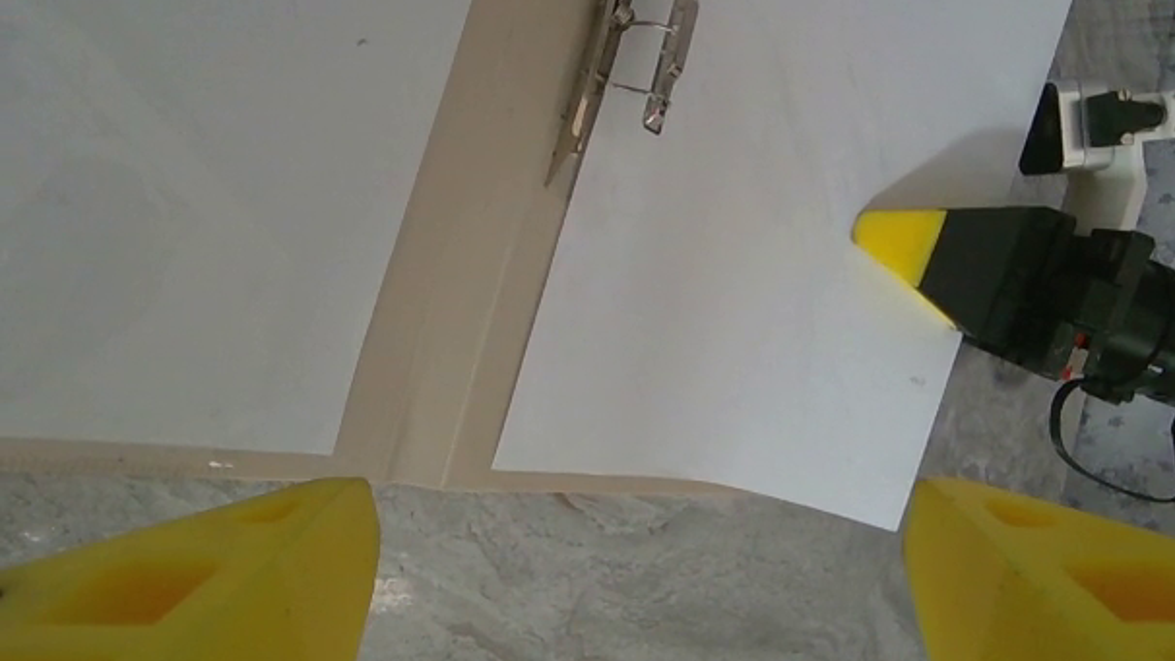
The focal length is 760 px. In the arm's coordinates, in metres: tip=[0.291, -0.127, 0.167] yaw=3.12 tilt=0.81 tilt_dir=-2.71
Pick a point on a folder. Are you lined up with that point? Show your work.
Folder: pixel (476, 214)
Where the gripper would land if lowered vertically: (256, 315)
Gap right in the image ~ 0.068 m
Gap up in the image ~ 0.022 m
Image right, in the arm's axes = (cos(yaw), sin(yaw)) = (cos(3.12), sin(3.12)) = (-1.000, 0.022)
Image up, in the arm's axes = (-sin(yaw), cos(yaw)) = (-0.022, -1.000)
Move = gap right * image right + gap up * image up = 0.068 * (-1.000, 0.022) + 0.022 * (-0.022, -1.000) = (-0.068, -0.021) m
New position = tip + move = (0.291, -0.127) + (-0.068, -0.021) = (0.223, -0.148) m
Distance to move = sqrt((-0.068)**2 + (-0.021)**2) = 0.071 m
Lined up (within 0.02 m)? 0.071 >= 0.02, so no
